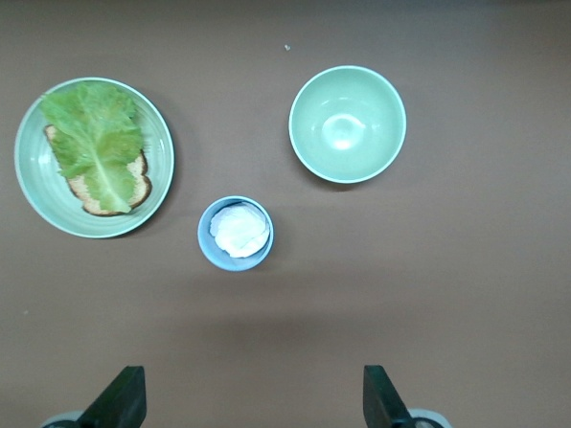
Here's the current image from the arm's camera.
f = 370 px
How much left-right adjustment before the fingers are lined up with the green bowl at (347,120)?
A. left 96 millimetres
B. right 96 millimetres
B
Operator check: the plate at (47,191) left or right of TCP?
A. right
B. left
B
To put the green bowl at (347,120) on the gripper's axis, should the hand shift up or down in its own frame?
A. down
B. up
B
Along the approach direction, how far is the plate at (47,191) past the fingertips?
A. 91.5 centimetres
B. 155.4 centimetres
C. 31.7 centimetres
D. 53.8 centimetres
C
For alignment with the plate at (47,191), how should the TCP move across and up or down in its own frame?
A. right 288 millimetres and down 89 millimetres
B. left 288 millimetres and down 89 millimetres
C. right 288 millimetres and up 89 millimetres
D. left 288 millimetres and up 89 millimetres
D
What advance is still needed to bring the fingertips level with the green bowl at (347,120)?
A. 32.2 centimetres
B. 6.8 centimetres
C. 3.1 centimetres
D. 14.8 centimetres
A
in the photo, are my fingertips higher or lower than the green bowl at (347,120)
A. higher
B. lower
B
